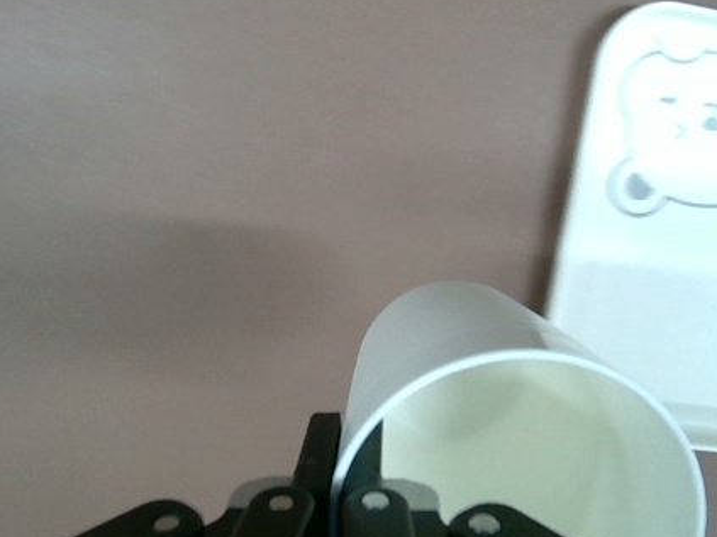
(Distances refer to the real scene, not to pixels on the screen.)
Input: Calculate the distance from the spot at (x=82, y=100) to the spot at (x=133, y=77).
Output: about 2.6cm
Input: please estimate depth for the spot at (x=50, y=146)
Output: about 30.8cm
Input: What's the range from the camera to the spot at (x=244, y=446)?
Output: about 34.4cm
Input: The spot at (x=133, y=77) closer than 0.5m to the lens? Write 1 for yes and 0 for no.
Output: 1
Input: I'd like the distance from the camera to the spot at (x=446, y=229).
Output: about 32.4cm
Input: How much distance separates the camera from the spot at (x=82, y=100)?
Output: about 30.4cm
